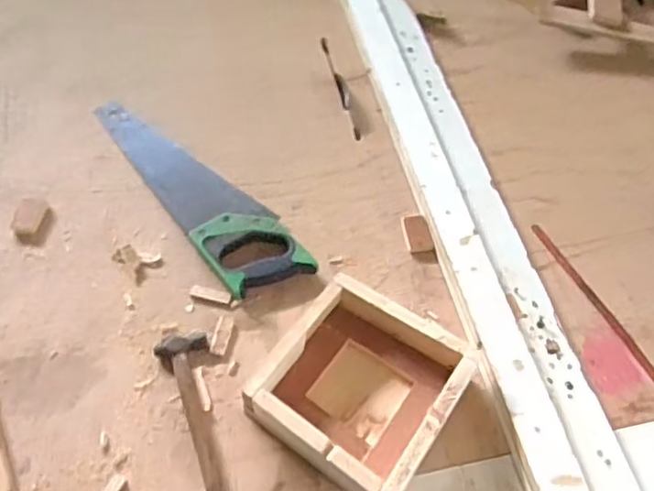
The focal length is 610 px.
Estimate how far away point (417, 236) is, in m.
0.837
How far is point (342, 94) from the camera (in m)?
1.010
